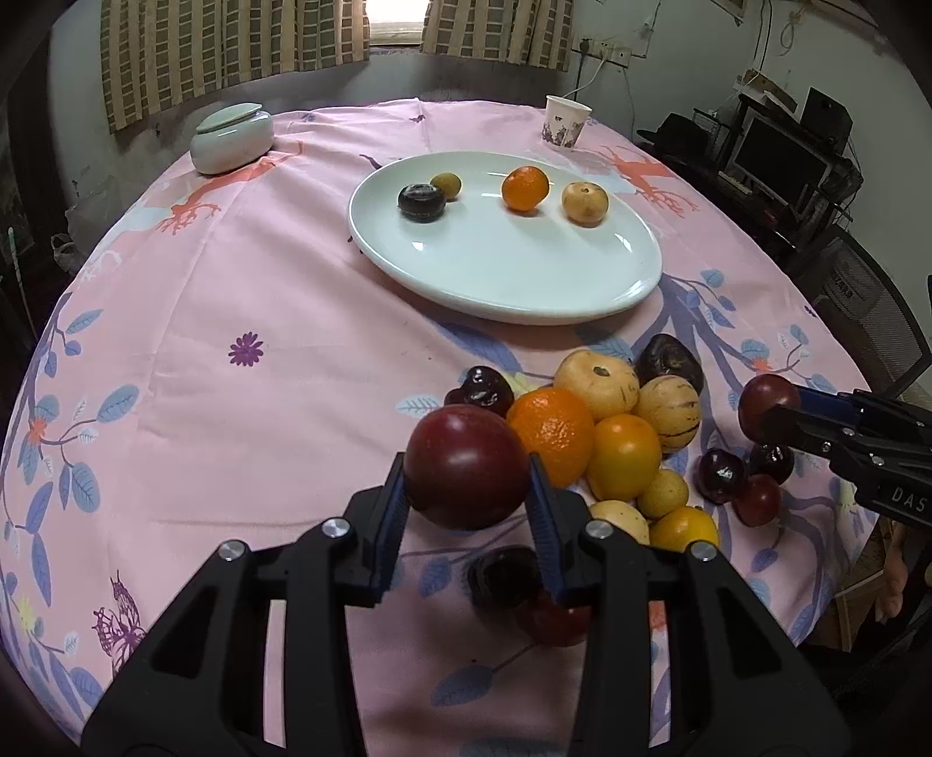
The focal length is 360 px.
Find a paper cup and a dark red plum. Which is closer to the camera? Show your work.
Paper cup: at (565, 123), depth ≈ 42.6 cm
Dark red plum: at (466, 449), depth ≈ 9.9 cm
Depths: 9.9 < 42.6
Closer to the camera: dark red plum
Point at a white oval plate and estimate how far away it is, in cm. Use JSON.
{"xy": [525, 312], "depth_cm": 18.8}
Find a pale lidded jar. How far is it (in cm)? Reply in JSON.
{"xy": [233, 137], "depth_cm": 33.8}
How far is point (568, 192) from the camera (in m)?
0.297
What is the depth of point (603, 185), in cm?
39.1
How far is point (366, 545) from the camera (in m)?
0.075
